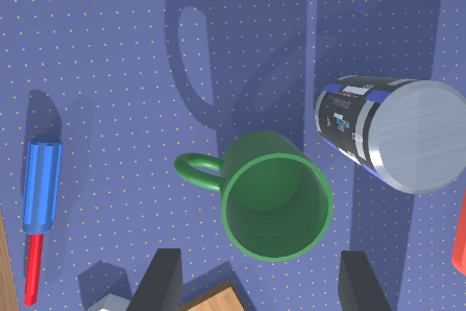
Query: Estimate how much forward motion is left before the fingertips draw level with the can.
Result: Around 7 centimetres.
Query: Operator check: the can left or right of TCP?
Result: Right.
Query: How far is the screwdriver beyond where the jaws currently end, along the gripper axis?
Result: Around 13 centimetres.
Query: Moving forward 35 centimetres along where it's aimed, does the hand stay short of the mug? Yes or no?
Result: No.
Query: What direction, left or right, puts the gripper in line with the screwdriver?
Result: Left.
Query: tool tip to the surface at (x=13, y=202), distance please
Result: Around 25 centimetres.
